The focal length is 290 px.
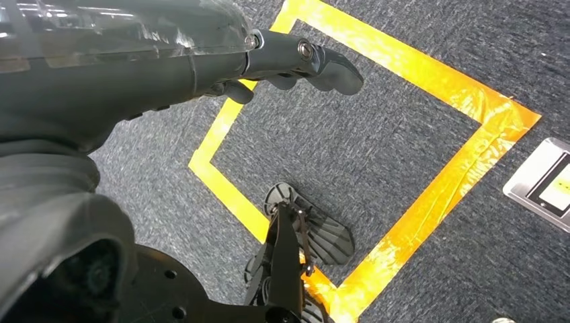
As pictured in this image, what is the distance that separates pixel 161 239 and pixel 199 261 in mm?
214

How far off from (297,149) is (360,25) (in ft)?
1.349

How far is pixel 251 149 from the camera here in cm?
100.8

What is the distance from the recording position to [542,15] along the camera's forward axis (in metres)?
0.661

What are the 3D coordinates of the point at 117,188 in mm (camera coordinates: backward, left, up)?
(-1352, 793, -117)

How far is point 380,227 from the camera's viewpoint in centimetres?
81.0

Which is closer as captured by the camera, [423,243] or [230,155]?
[423,243]

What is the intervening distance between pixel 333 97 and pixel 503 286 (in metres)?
0.646

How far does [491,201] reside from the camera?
693 millimetres

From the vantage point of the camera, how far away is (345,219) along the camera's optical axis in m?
0.854

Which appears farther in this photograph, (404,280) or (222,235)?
(222,235)

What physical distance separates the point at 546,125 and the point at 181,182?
3.814 feet

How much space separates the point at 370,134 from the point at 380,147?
47 millimetres

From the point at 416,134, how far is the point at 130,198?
1.212 m

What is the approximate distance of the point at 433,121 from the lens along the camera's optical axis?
0.754 metres

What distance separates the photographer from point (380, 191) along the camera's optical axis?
0.811 meters

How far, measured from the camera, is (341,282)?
85.7cm

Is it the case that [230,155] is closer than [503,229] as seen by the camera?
No

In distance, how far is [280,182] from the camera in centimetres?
93.9

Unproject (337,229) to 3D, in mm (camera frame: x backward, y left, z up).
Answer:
(-845, -151, -190)

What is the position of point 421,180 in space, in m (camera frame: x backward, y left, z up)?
(-0.765, -0.360, -0.043)
